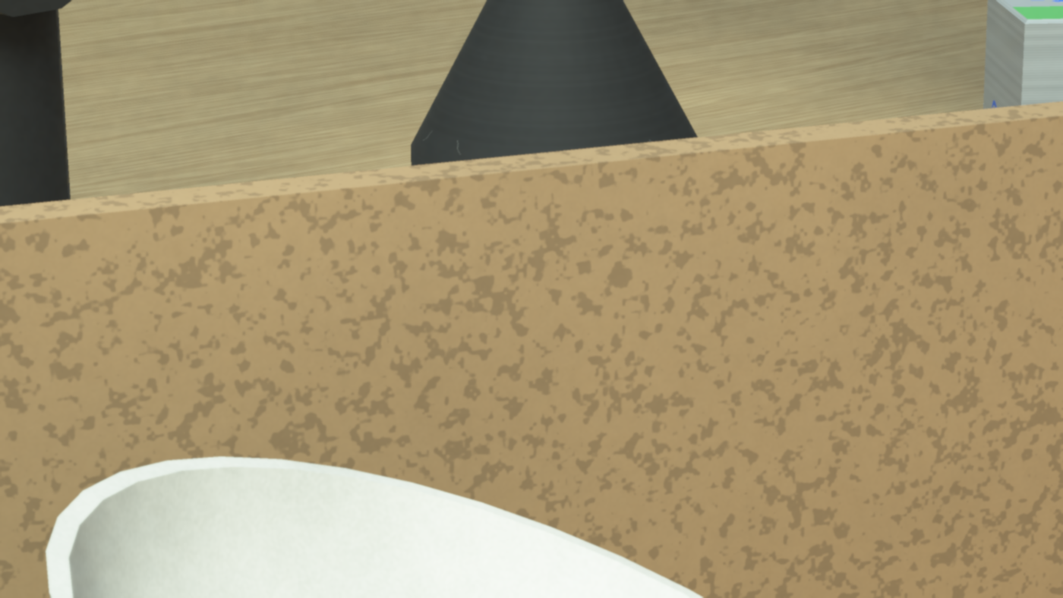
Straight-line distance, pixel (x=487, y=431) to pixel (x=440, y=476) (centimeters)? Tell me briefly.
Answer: Roughly 1cm.
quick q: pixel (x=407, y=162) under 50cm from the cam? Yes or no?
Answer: no
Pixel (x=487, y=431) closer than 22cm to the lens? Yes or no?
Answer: no
